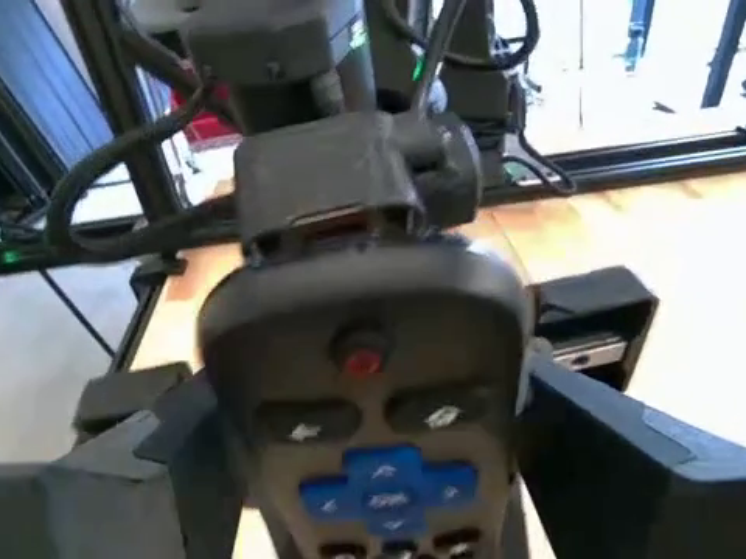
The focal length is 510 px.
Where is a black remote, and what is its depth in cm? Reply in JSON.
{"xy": [364, 340], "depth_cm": 6.4}
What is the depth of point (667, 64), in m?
2.891
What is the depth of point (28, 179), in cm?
267.1
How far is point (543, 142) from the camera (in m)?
0.659
